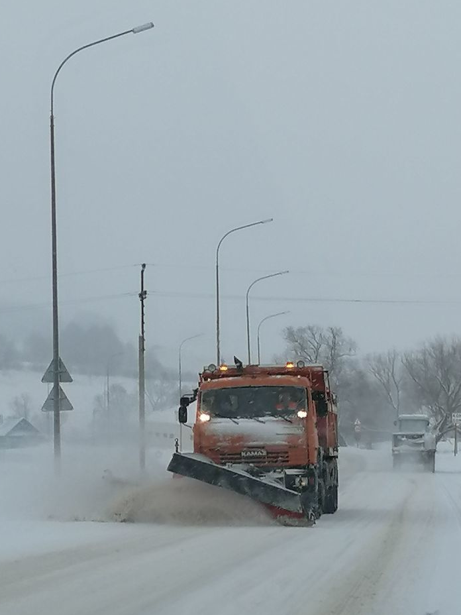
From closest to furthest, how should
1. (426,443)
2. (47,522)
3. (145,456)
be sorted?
(47,522) < (145,456) < (426,443)

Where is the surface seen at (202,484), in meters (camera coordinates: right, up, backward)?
(-0.46, -2.88, -17.68)

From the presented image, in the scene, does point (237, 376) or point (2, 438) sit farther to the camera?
point (2, 438)

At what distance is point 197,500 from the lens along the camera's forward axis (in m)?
17.3

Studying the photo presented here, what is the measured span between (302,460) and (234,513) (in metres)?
1.61

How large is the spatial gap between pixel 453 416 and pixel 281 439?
3845cm

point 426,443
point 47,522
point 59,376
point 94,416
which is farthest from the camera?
point 94,416

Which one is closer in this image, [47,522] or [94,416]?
[47,522]

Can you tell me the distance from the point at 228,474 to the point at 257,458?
3.07ft

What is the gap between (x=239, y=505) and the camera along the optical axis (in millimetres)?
17102

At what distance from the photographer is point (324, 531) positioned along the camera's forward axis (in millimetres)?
16198

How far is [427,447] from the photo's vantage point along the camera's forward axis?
43779 millimetres

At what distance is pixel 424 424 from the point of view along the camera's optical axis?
153 ft

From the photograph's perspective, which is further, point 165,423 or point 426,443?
point 165,423

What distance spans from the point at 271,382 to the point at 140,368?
785 inches

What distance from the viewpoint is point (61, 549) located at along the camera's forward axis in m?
12.7

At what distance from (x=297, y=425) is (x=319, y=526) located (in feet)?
5.96

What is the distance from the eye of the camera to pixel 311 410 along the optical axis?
61.4 ft

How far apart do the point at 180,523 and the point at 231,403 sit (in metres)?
2.63

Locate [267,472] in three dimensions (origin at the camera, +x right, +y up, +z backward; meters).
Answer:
(0.60, -2.69, -17.70)

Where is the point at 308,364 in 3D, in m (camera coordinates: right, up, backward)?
(1.53, -1.12, -21.13)

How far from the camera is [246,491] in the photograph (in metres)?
16.9

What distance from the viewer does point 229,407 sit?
18.7 m
